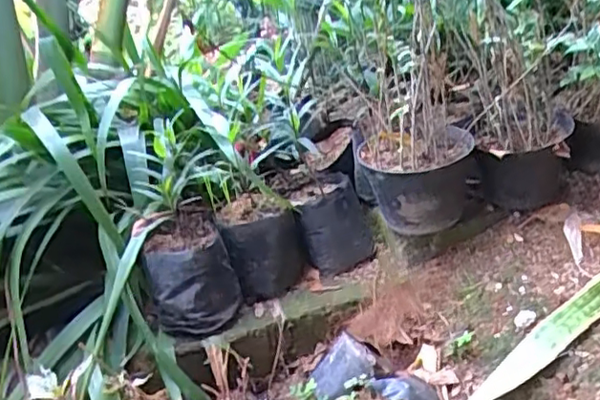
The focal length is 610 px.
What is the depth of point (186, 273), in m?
0.88
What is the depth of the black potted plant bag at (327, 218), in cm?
104.6
